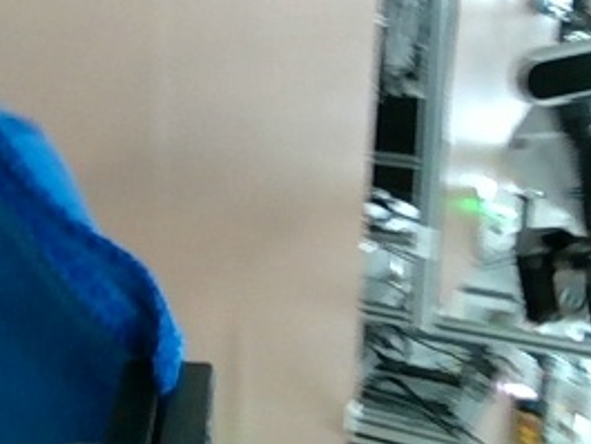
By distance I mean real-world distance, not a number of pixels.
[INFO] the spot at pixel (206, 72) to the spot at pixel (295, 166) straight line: 25.5 centimetres
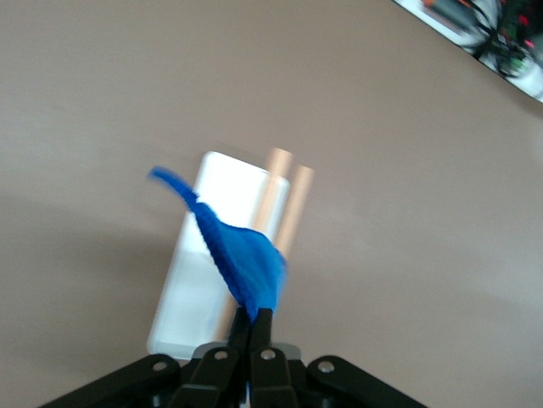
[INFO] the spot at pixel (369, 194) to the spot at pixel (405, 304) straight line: 18.5 centimetres
